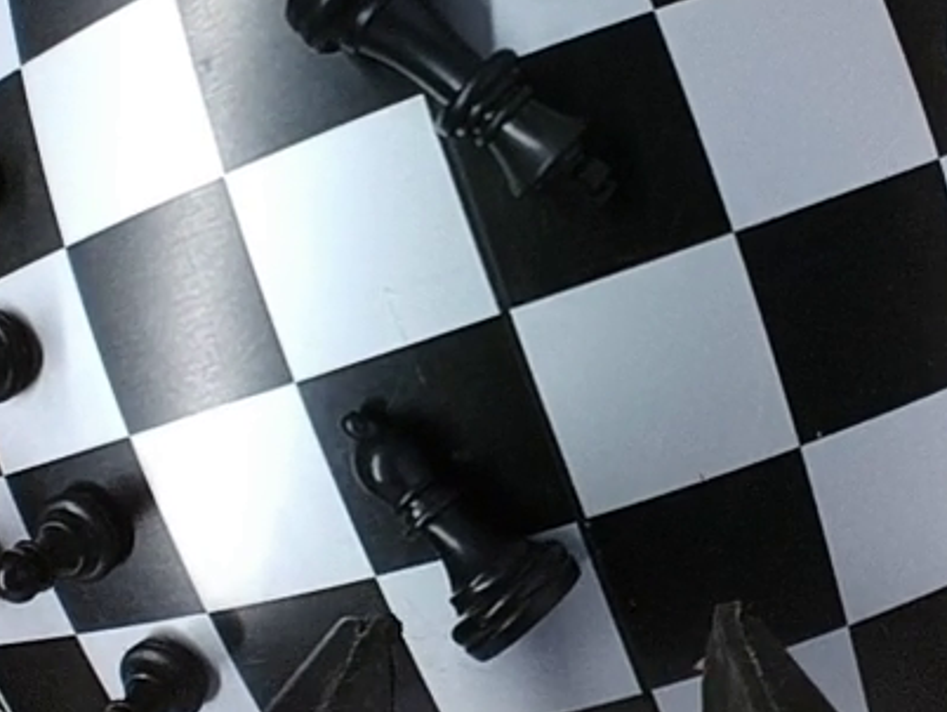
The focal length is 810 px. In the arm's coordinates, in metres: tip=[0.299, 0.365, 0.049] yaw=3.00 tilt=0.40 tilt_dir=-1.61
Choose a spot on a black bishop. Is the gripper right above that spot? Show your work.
Black bishop: at (444, 534)
Where the gripper would land: (551, 634)
Gap right in the picture ≈ -0.015 m
Gap up in the picture ≈ 0.013 m
Picture right, in the arm's axes = (cos(yaw), sin(yaw)) = (cos(3.00), sin(3.00)) = (-0.990, 0.141)
Picture up, in the arm's axes = (-sin(yaw), cos(yaw)) = (-0.141, -0.990)
Move = gap right * picture right + gap up * picture up = -0.015 * (-0.990, 0.141) + 0.013 * (-0.141, -0.990) = (0.013, -0.015) m
New position = tip + move = (0.299, 0.365) + (0.013, -0.015) = (0.312, 0.350) m
Length of the move = sqrt(0.013^2 + (-0.015)^2) = 0.01985 m
Lined up (within 0.02 m)? 0.01985 < 0.02, so yes
